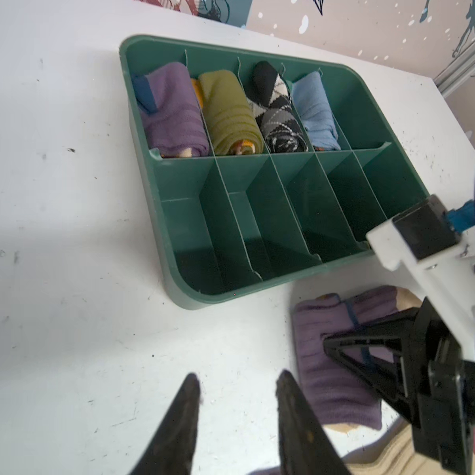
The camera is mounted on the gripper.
<question>What advance is still needed to bring the fingertips level with the green divided tray near [187, 296]?</question>
<answer>The gripper's remaining advance to be level with the green divided tray near [187, 296] is 7.4 centimeters.</answer>
<question>The purple sock near [327, 370] — how far ahead of the fingertips along the approach axis?</question>
<answer>The remaining forward travel before the fingers are even with the purple sock near [327, 370] is 10.0 centimeters.</answer>
<question>Sideways move to line up with the purple sock near [327, 370], please.</question>
<answer>The lateral move that lines the hand up with the purple sock near [327, 370] is 8.4 centimeters right.</answer>
<question>Lateral offset direction of the green divided tray near [187, 296] relative to the TCP: left or right?</question>
<answer>To reach the green divided tray near [187, 296], the hand has to go left.</answer>
